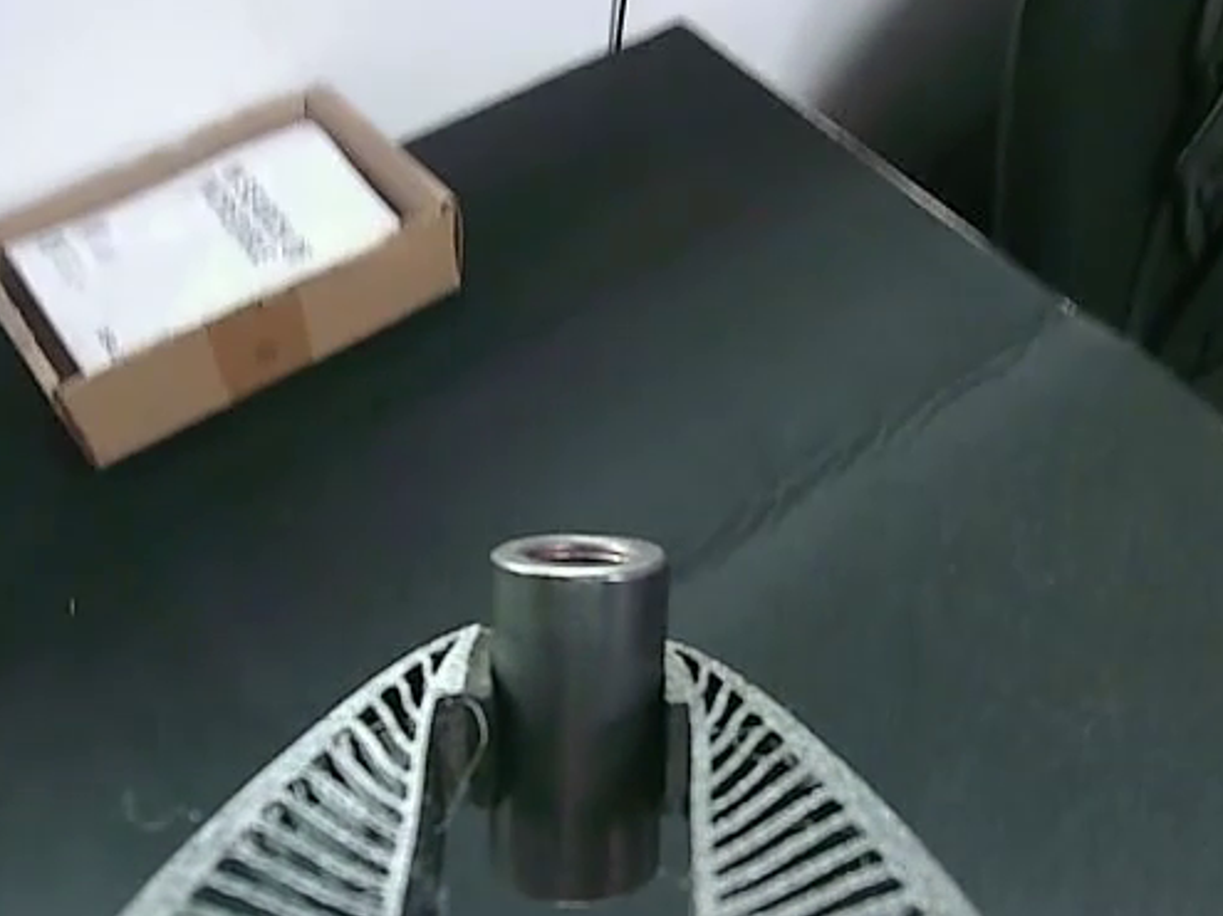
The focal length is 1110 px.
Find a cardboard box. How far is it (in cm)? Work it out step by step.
Pixel: (167, 387)
Edges: (20, 356), (419, 163)
Span in pixels = √((419 - 20)² + (356 - 163)²) = 443 px
Physical span ≈ 18.9 cm
Depth = focal length · physical span / span in pixels = 1110 · 18.9 / 443 = 47.4 cm
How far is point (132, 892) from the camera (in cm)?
38.0
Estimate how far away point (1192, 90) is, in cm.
71.1
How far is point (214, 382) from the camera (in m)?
0.482
